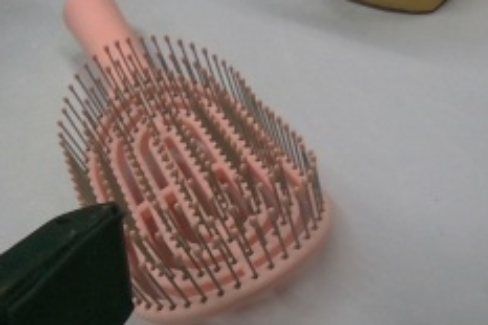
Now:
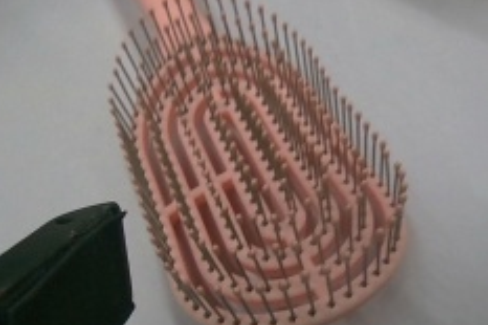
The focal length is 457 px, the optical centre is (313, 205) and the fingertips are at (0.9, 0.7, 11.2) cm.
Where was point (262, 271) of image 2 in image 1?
[196, 262]
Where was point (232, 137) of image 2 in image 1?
[173, 157]
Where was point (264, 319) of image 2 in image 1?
[196, 300]
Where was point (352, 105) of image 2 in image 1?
[274, 113]
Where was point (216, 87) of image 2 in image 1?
[158, 117]
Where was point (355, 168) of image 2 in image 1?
[281, 167]
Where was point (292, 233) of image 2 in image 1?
[224, 227]
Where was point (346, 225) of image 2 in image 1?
[273, 216]
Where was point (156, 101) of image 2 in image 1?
[105, 136]
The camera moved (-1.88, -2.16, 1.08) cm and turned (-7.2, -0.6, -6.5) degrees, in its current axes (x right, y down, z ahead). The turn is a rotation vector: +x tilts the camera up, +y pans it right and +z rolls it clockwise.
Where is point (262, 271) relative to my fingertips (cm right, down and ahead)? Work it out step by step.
In image 1: (196, 262)
Lens distortion: small
With the camera's turn undone = (196, 262) rotated by (7.2, 0.6, 6.5) degrees = (199, 191)
Disparity in y = 191 - 271 = -80 px
Pixels from centre = 191 - 205 = -14 px
Depth = (focal length * move down - pixels from centre * move ahead) / disparity = (457 * (-2.16) - (-14) * 1.08) / (-80) = (-987.12 - (-15.12)) / (-80) = -972 / (-80) = 12.2 cm
Right of the camera = (x - centre x) * depth / focal length = (262 - 313) * 12.2 / 457 = -1.4 cm
Down from the camera = (y - centre y) * depth / focal length = (271 - 205) * 12.2 / 457 = 1.8 cm
Offset = (right, down, depth) - fingertips = (-1.4, 1.8, 12.2) - (0.9, 0.7, 11.2) = (-2.3, 1.1, 1.0) cm
Would closing now pinch that exact spot? maybe
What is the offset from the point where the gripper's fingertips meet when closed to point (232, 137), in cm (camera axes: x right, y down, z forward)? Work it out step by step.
In image 1: (173, 157)
Lens distortion: small
With the camera's turn undone = (173, 157) rotated by (7.2, 0.6, 6.5) degrees = (185, 82)
Disparity in y = 82 - 137 = -55 px
Pixels from centre = 82 - 205 = -123 px
Depth = (focal length * move down - pixels from centre * move ahead) / disparity = (457 * (-2.16) - (-123) * 1.08) / (-55) = (-987.12 - (-132.84)) / (-55) = -854.28 / (-55) = 15.5 cm
Right of the camera = (x - centre x) * depth / focal length = (232 - 313) * 15.5 / 457 = -2.7 cm
Down from the camera = (y - centre y) * depth / focal length = (137 - 205) * 15.5 / 457 = -2.3 cm
Offset = (right, down, depth) - fingertips = (-2.7, -2.3, 15.5) - (0.9, 0.7, 11.2) = (-3.6, -3.0, 4.3) cm
Would closing now pinch that exact spot? no
